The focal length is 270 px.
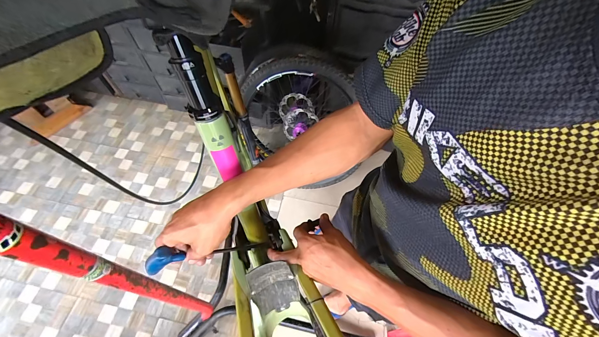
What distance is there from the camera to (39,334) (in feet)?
3.762

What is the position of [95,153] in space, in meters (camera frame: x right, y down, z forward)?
(-1.265, -0.093, 1.647)

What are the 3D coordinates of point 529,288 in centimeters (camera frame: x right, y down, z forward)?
(16.7, 8.7, 19.3)

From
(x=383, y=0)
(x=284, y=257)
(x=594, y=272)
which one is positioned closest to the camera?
(x=594, y=272)

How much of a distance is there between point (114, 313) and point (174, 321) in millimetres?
288

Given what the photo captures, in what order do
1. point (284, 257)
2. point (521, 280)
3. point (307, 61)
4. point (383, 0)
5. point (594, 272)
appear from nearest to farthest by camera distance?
point (594, 272), point (521, 280), point (284, 257), point (383, 0), point (307, 61)

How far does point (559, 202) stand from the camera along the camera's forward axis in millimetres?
163

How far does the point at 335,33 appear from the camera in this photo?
1.130 m

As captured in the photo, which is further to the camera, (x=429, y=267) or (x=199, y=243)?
(x=199, y=243)

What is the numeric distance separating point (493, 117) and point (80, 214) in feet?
5.983

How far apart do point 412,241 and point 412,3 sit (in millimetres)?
979

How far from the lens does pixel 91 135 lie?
5.785ft

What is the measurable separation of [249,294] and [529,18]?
1.464 feet

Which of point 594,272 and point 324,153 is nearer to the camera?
point 594,272

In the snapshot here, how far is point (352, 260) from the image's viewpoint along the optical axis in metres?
0.372

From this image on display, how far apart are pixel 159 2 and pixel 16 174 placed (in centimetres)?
203.6

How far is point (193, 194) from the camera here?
154.0 cm

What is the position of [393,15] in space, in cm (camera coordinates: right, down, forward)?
(36.9, -60.0, 104.4)

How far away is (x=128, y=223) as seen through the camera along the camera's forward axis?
1.419 meters

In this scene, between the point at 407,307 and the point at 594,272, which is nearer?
the point at 594,272

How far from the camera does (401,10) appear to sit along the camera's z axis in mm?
1009

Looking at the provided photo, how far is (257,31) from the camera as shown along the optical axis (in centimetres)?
117.6

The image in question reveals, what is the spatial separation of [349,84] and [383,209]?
87.0 centimetres
